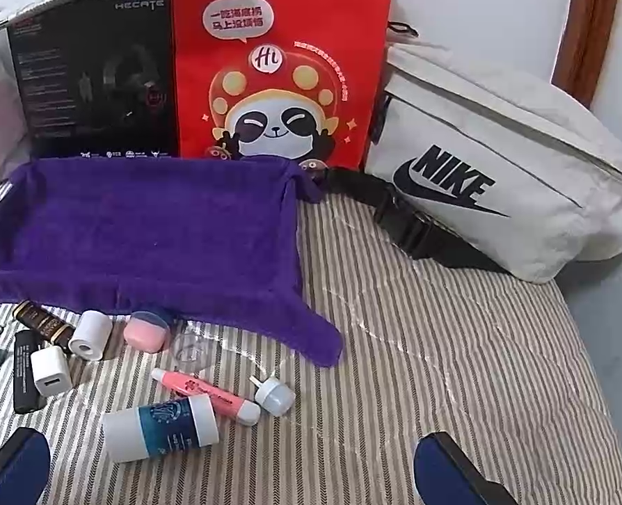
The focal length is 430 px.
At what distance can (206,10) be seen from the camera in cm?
39.2

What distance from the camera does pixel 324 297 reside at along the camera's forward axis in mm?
393

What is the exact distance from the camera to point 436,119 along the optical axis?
0.447 meters

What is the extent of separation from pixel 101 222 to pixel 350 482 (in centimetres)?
35.8

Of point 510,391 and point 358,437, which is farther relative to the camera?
point 510,391

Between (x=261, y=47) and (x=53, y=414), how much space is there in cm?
41.1

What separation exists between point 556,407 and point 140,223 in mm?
459

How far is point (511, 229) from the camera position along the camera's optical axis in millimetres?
431

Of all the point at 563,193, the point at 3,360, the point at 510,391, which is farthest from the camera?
the point at 563,193

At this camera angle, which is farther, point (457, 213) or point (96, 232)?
point (457, 213)

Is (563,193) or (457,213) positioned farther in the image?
(457,213)

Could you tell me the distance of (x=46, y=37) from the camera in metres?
0.387

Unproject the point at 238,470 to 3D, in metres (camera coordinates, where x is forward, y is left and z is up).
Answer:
(0.259, 0.045, -0.147)

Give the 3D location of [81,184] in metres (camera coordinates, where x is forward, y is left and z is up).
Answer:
(0.461, 0.272, 0.090)

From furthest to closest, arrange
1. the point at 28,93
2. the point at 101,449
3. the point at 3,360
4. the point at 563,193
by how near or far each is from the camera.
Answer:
the point at 28,93 > the point at 563,193 > the point at 3,360 > the point at 101,449

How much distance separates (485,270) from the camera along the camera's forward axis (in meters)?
0.460

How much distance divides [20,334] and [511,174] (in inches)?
19.47

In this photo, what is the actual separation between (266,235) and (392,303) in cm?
14.3

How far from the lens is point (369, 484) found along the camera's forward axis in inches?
10.45

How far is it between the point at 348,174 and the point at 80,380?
37.3 centimetres

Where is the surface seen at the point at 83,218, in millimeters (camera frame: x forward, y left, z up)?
(427, 249, 44)

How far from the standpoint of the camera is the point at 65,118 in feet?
1.517

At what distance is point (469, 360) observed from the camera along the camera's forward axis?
1.187 ft
